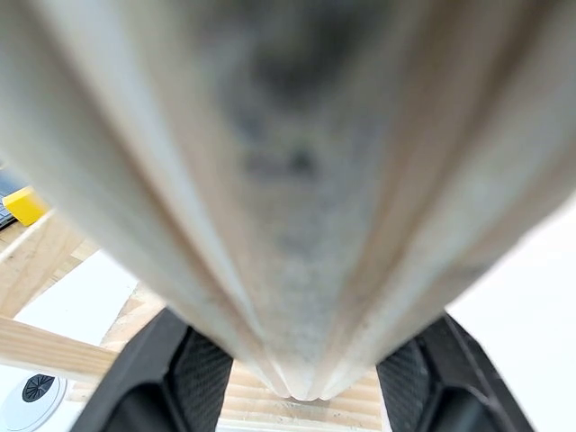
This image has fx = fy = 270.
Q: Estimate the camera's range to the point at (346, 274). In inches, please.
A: 2.0
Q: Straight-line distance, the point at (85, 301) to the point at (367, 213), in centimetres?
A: 31.2
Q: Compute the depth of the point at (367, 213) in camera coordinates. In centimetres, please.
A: 4.1
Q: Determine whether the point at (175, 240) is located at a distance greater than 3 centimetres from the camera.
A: yes
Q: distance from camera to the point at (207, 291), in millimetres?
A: 57
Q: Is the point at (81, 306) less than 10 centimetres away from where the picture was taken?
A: no
